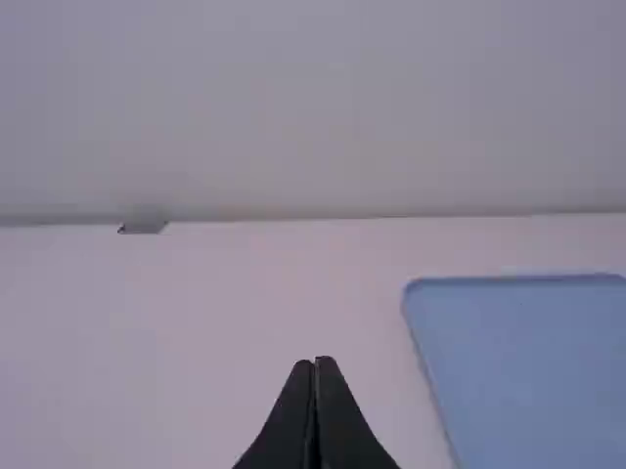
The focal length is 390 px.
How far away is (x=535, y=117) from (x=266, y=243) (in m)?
0.423

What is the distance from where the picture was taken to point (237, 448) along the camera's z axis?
11.07 inches

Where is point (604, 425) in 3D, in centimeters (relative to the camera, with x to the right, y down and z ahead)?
(22.1, 14.2, 28.9)

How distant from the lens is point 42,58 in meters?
0.484

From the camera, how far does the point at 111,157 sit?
0.552 metres

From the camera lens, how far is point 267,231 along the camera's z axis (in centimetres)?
55.9

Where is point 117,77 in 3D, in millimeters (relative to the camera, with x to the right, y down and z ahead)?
(-258, -212, 498)

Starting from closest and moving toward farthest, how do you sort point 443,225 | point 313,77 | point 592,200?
1. point 313,77
2. point 443,225
3. point 592,200

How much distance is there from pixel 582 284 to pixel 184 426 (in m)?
0.443

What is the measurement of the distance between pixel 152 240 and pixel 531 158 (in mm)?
571

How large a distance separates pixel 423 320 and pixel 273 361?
0.155 metres

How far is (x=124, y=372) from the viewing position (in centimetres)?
34.0

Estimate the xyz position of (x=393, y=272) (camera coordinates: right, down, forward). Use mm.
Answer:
(96, 40, 467)

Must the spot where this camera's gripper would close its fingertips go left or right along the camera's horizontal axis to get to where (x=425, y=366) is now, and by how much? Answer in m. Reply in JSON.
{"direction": "right", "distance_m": 0.099}

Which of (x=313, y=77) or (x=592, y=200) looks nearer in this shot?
(x=313, y=77)

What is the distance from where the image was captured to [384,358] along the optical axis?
353 mm

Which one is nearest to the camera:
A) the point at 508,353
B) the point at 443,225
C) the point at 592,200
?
the point at 508,353

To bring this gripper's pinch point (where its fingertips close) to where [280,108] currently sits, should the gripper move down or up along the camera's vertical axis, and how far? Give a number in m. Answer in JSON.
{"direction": "up", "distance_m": 0.214}

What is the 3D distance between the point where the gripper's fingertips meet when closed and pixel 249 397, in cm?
25.0

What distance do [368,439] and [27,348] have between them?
1.394ft

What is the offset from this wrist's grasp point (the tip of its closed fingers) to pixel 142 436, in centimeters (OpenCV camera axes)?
(-13.1, 11.5, 19.4)

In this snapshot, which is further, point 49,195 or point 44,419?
point 49,195

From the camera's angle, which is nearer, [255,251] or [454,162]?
[255,251]

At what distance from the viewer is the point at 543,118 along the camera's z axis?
21.46 inches

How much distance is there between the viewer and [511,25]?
0.486 meters

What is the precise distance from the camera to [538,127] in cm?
55.1

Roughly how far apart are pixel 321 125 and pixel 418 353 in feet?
1.101
